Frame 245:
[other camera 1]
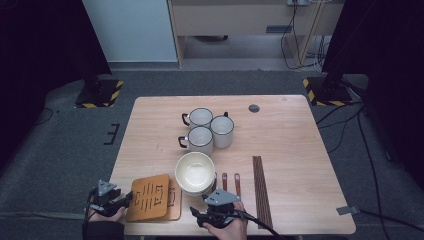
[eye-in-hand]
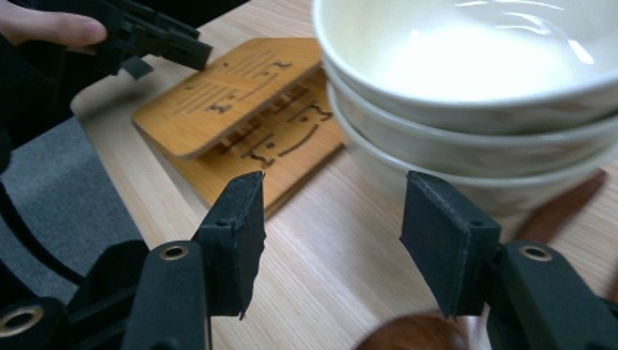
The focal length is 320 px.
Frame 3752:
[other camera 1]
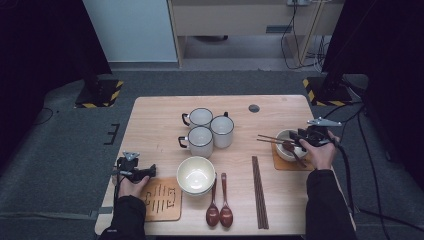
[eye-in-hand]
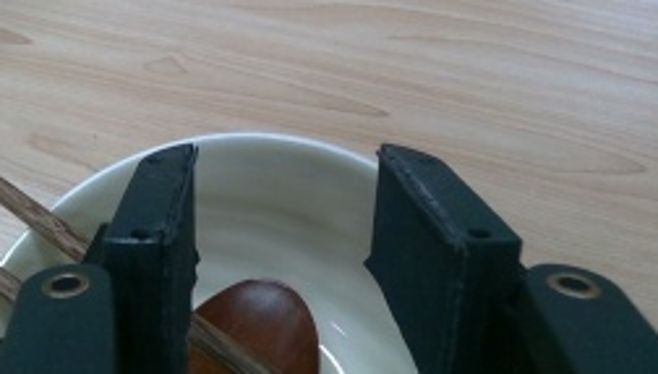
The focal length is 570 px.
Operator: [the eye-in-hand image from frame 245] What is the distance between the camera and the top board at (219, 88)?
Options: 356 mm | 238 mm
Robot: 238 mm
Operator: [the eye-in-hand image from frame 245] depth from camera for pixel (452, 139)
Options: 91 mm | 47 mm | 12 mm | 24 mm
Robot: 91 mm
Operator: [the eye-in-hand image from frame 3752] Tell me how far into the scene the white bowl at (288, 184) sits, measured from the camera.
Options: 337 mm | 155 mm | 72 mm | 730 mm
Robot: 155 mm
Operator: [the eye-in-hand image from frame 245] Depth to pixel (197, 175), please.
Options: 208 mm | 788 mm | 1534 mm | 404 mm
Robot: 208 mm
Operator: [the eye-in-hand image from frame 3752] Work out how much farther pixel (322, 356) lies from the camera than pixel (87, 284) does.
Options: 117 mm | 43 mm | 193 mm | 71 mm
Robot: 117 mm
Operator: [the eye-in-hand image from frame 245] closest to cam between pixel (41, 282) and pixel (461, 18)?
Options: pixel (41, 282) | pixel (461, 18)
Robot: pixel (461, 18)
